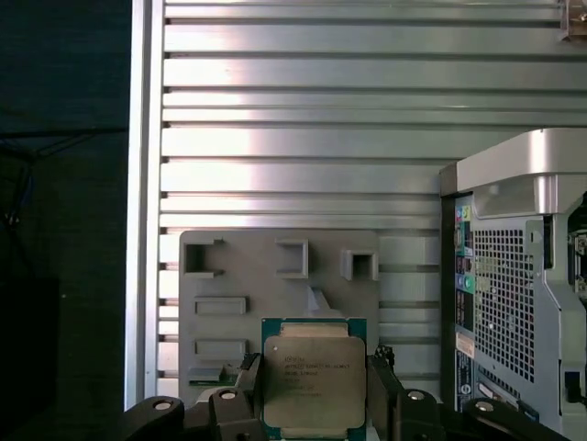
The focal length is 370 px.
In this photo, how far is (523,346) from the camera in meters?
0.269

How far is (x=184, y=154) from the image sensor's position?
1.338 feet

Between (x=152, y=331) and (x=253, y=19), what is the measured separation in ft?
1.209

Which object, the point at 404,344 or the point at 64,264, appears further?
the point at 64,264

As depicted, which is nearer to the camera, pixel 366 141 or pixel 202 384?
pixel 202 384

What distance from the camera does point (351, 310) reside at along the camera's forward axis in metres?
0.395

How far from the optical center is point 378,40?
407 mm

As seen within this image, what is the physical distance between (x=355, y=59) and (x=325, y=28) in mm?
50

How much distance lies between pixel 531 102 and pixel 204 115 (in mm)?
369

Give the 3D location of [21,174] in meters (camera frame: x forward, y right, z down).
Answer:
(1.121, -0.846, -0.160)

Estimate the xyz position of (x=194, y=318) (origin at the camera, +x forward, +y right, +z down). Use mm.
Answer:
(393, -106, 100)

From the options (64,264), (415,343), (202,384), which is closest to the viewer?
(202,384)

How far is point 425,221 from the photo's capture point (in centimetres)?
40.2

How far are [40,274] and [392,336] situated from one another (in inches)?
50.74

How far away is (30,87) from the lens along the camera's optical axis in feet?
4.156

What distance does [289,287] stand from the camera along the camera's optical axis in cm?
39.5

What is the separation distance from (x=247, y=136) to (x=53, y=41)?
1299 mm

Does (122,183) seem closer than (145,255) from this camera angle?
No

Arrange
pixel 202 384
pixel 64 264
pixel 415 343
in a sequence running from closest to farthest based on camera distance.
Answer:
1. pixel 202 384
2. pixel 415 343
3. pixel 64 264

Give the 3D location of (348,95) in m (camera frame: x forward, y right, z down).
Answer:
(0.407, 0.062, -0.146)

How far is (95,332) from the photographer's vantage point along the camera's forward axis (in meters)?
1.227

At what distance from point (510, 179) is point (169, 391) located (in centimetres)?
39.1

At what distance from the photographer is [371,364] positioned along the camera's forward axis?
0.146 m
